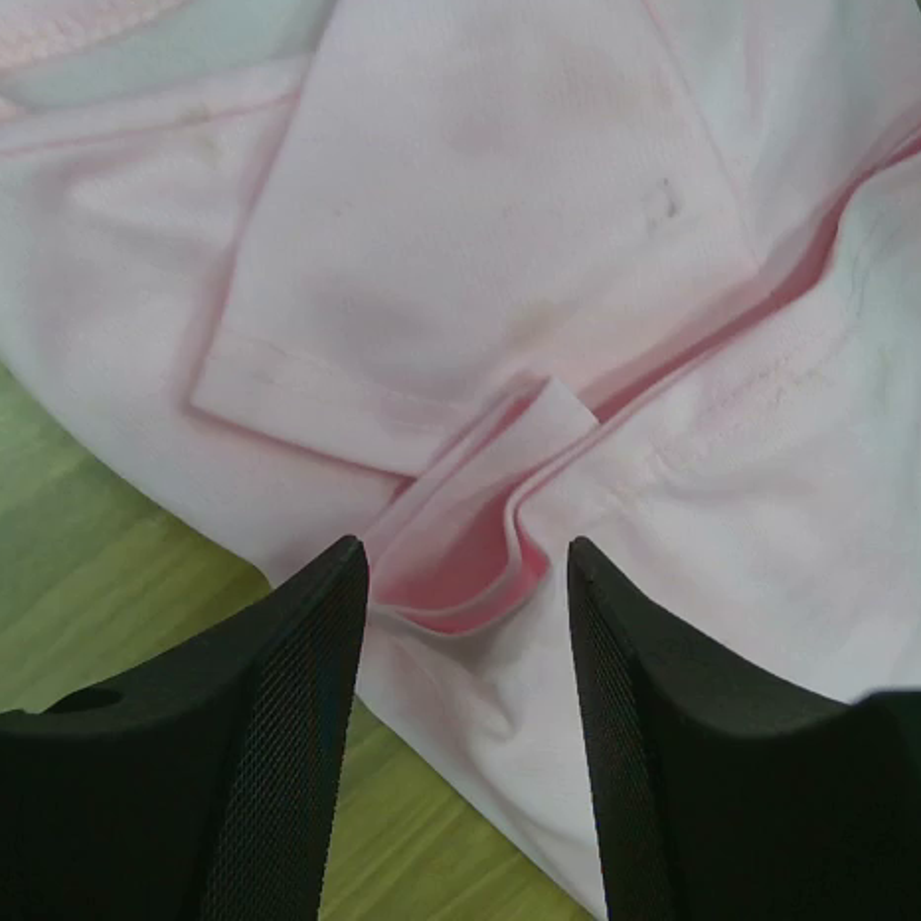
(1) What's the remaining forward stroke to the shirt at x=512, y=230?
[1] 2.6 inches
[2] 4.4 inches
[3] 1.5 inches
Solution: 1
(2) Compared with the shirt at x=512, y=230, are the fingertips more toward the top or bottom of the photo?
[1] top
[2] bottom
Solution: 2
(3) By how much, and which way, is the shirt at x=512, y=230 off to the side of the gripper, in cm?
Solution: right by 1.0 centimetres
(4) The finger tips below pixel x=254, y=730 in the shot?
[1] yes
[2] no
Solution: 2
